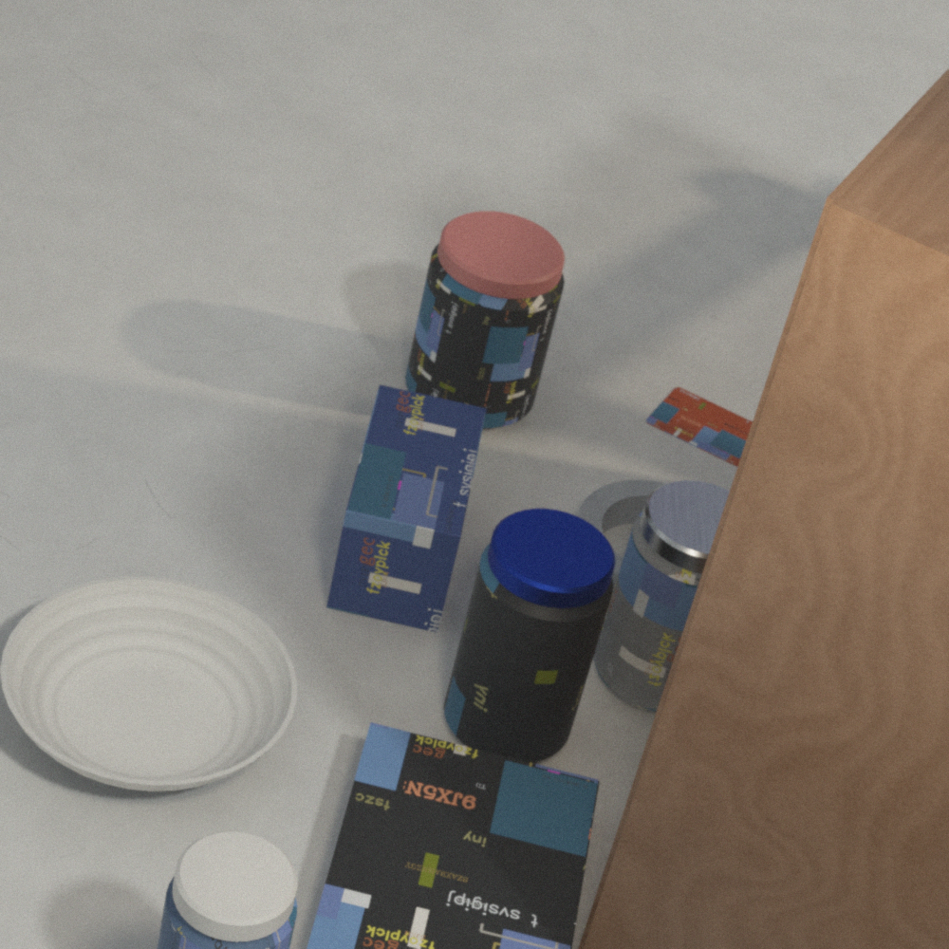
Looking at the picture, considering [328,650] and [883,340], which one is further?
[328,650]

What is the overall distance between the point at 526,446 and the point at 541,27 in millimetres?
588

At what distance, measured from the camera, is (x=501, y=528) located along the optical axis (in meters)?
1.307

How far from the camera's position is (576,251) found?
1790 mm

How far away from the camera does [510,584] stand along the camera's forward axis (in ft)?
4.216

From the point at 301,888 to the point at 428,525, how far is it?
23.7 centimetres

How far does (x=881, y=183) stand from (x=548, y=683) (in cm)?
45.2

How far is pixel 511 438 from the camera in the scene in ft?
5.240

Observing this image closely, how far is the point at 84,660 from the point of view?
135.2cm

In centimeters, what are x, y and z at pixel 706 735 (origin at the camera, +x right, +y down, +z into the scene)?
(10.6, 11.9, 109.2)

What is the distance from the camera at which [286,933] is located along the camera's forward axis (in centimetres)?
109.5

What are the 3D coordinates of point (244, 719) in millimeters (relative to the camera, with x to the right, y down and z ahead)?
(-128, 137, 1336)

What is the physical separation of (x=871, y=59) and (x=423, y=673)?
3.105ft

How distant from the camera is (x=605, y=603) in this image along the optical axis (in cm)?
130.5

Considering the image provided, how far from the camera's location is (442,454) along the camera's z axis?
1.443 meters

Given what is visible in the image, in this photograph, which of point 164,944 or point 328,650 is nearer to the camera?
point 164,944

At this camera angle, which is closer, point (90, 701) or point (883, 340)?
point (883, 340)
